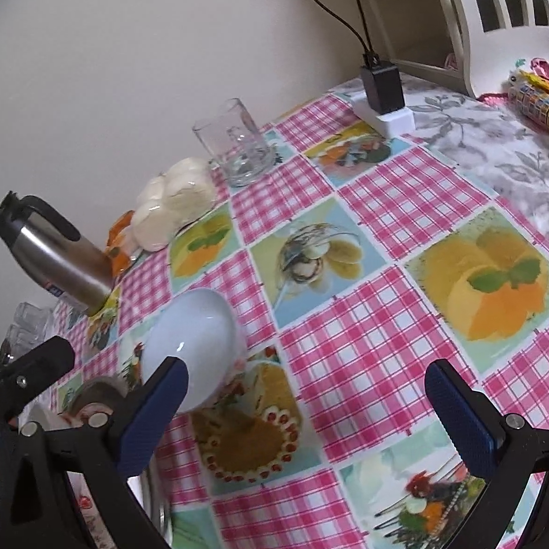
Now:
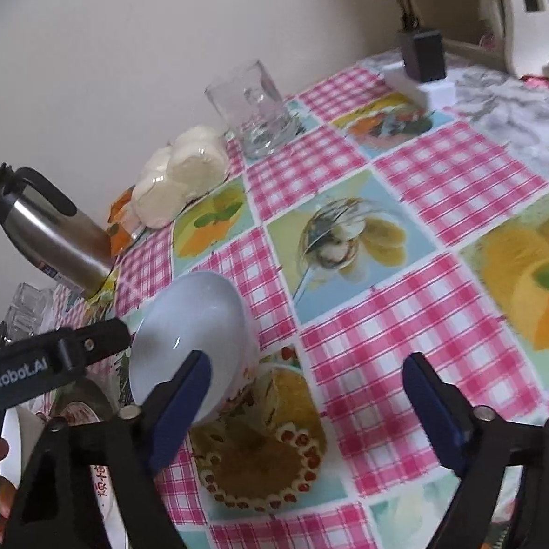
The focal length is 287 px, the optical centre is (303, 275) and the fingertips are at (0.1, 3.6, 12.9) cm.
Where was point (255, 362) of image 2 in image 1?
[243, 360]
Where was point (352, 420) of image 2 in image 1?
[321, 401]
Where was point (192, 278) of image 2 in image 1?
[190, 295]
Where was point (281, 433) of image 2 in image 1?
[267, 415]
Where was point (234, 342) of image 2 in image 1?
[226, 345]
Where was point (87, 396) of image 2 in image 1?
[103, 398]
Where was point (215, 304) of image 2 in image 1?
[212, 315]
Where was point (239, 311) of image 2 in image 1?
[230, 320]
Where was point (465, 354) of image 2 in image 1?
[408, 346]
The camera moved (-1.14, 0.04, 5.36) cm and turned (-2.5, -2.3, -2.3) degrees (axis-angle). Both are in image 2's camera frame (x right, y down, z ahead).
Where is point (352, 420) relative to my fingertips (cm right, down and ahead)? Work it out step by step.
Same point in image 1: (321, 401)
Lens distortion: too large to triangulate
Depth by eye ≈ 15.8 cm
Right of the camera ≈ 3.0 cm
Down from the camera ≈ 8.9 cm
From the fingertips = (right, down, depth) - fingertips = (3.0, 8.9, 15.8) - (0.1, 3.6, 12.9) = (2.9, 5.3, 2.9) cm
Is that point where the fingertips would close? no
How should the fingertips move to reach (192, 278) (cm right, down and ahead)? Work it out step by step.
Same point in image 1: (190, 295)
Lens distortion: too large to triangulate
Depth by eye ≈ 20.3 cm
Right of the camera ≈ -8.3 cm
Down from the camera ≈ 0.2 cm
From the fingertips = (right, down, depth) - fingertips = (-8.3, 0.2, 20.3) - (0.1, 3.6, 12.9) = (-8.4, -3.4, 7.4) cm
Is that point where the fingertips would close? no
